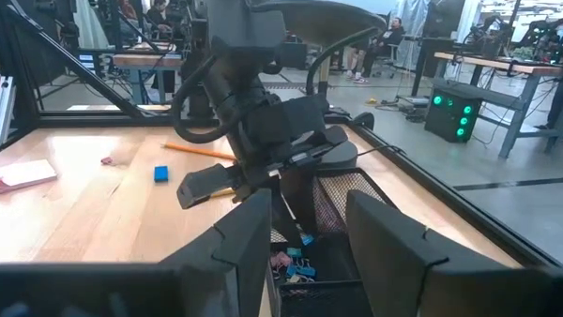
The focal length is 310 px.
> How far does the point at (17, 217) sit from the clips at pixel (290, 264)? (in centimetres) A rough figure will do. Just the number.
34
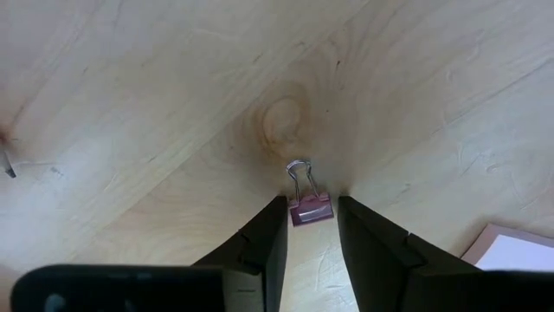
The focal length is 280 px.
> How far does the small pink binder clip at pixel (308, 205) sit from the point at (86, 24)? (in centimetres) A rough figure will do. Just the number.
8
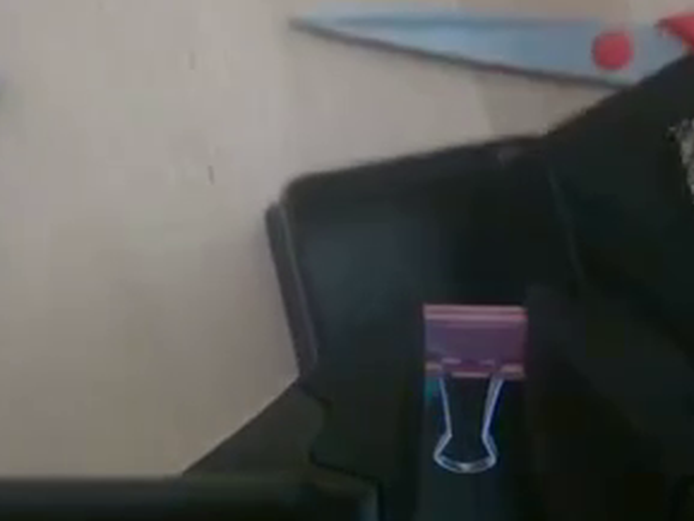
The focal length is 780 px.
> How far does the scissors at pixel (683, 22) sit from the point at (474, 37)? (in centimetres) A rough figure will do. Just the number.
6
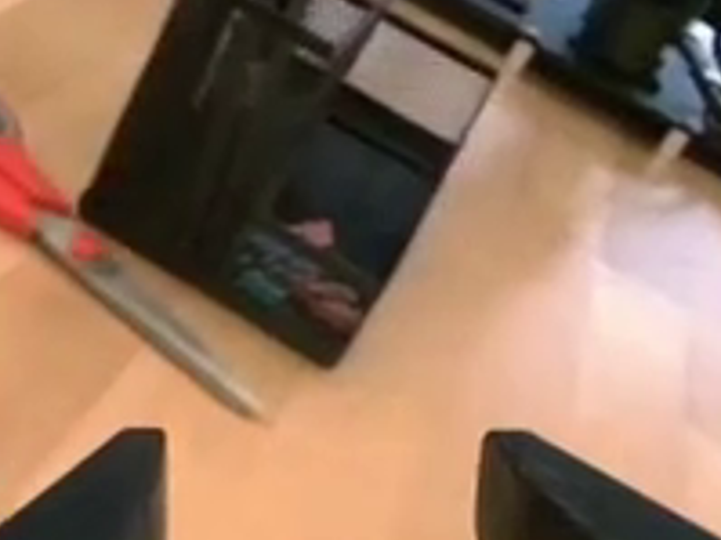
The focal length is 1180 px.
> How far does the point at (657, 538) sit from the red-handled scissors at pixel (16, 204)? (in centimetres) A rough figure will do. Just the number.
32
